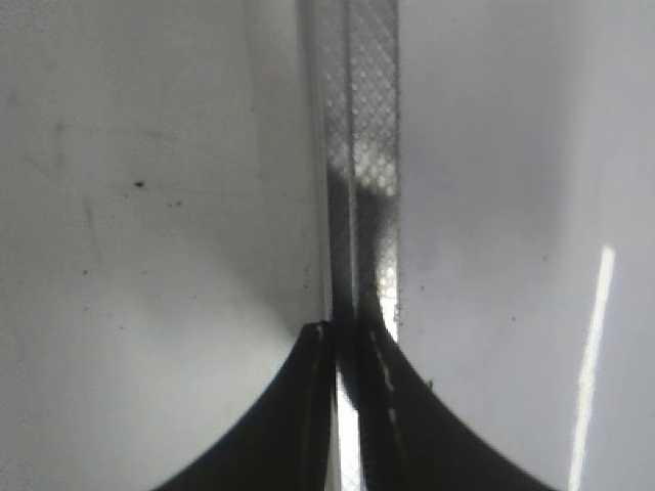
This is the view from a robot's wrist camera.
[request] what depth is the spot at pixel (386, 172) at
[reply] 10.3cm
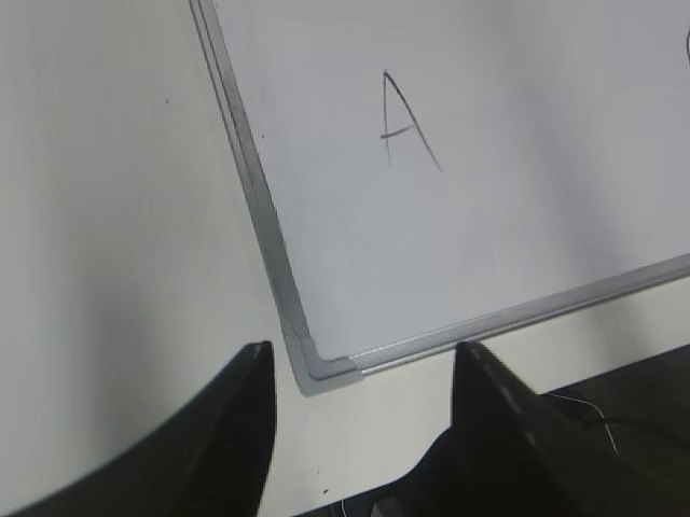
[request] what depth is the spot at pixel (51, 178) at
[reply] 41.6cm
